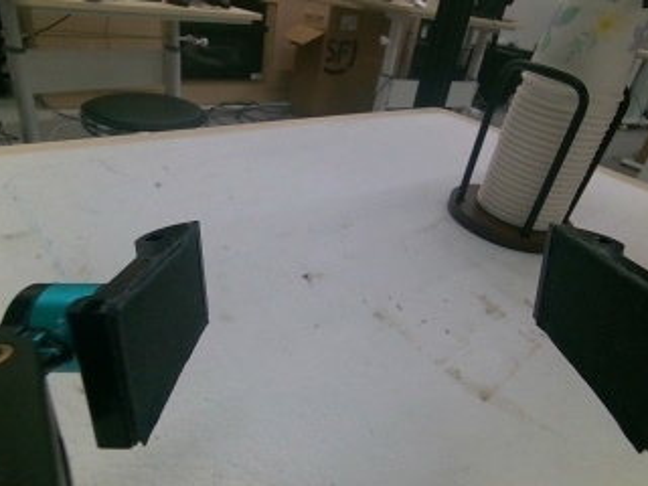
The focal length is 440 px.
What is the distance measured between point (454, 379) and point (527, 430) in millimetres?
38

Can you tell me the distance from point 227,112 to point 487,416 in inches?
109.37

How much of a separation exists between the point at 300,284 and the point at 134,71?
6.719 ft

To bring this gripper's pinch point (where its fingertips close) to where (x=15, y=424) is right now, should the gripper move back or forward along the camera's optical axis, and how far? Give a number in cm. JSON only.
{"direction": "back", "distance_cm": 6.6}

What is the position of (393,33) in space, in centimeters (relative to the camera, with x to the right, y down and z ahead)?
(39.4, -117.9, 245.9)

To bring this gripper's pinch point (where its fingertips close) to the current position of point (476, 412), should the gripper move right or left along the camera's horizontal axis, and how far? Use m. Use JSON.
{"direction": "right", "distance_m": 0.059}

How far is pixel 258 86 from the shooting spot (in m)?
2.894

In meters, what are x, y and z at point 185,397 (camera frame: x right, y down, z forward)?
(-0.058, 0.065, 0.184)

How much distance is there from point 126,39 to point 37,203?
205.4 centimetres

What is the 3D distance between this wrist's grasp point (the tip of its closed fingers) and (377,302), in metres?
0.150

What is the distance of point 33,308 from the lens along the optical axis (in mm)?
73

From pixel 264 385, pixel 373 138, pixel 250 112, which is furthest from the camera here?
pixel 250 112

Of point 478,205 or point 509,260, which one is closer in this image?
point 509,260

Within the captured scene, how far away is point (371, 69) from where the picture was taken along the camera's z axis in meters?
2.779

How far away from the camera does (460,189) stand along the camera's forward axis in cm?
38.0

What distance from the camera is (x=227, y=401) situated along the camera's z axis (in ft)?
0.608

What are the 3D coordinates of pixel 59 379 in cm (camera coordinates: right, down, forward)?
(-10.9, 5.7, 18.3)

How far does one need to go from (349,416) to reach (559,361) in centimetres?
12.9

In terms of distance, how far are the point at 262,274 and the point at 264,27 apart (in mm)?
2867

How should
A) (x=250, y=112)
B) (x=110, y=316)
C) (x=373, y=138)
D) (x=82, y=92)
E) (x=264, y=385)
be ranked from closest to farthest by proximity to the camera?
(x=110, y=316)
(x=264, y=385)
(x=373, y=138)
(x=82, y=92)
(x=250, y=112)

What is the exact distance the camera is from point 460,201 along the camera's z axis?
38.4 cm

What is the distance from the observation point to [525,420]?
0.200 m

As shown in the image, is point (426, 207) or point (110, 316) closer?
point (110, 316)

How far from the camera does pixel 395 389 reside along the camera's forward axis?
204 millimetres

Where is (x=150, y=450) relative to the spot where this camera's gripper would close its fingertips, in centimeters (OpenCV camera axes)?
(-7.6, 6.9, 4.9)

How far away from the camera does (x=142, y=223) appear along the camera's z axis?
29.4 centimetres

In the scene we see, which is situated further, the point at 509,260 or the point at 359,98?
the point at 359,98
